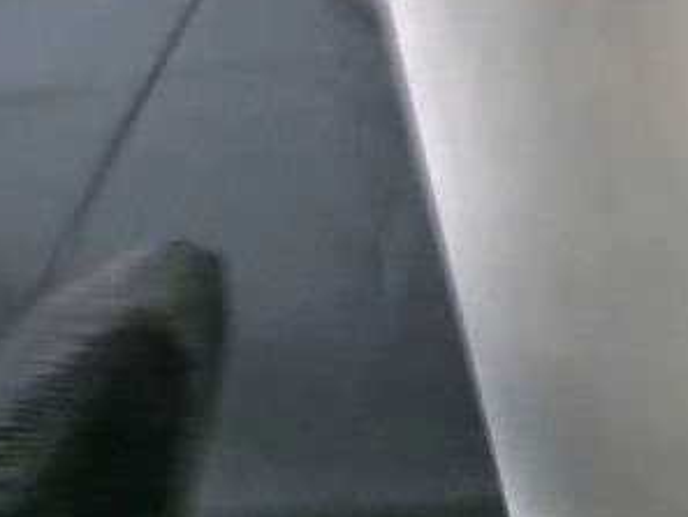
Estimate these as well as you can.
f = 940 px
Based on this photo, what's the distance between the surface at (279,246) and the surface at (179,434) (centimetres)? Number only.

24.2

From this vantage point, how far off is the surface at (598,374) (centimetres)? Number only.

7.4

Please tell me the depth of the surface at (279,246) as seen from the camera. In centimetres, please. Number only.

33.0

Who's closer to the camera, the surface at (179,434) or the surface at (438,26)?

surface at (438,26)

how far away is the surface at (462,96) from the camera in this shot
In centimetres, please. Number only.

6.2

